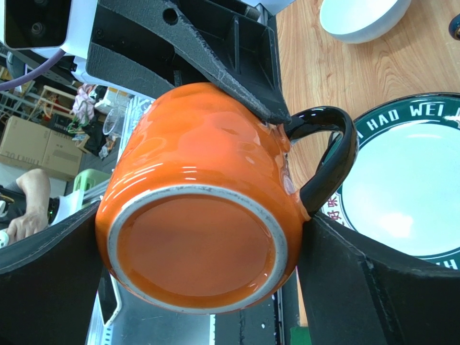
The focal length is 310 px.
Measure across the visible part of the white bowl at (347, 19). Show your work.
Physical size ≈ 10.1 cm
Edges: (320, 21), (397, 21)
Apparent size = 397 - 320 = 77 px
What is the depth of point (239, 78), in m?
0.156
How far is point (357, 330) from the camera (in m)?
0.079
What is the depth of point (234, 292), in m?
0.124
